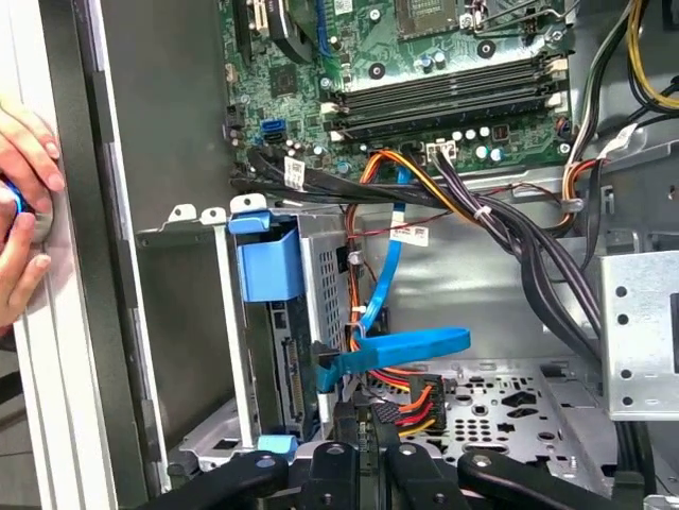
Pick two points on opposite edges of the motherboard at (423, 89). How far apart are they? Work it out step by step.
Actual size ≈ 24.6 cm
Edge pixels: (228, 89), (568, 89)
Apparent size = 568 − 228 = 340 px
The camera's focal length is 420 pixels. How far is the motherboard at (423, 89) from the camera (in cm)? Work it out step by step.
Depth = focal length × actual size ÷ apparent size = 420 × 24.6 ÷ 340 = 30.4 cm
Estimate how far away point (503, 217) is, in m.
0.242
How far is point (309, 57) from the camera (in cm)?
29.4
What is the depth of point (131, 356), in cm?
19.7
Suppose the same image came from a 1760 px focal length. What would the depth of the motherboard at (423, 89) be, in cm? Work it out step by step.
Depth = focal length × actual size ÷ apparent size = 1760 × 24.6 ÷ 340 = 127.3 cm
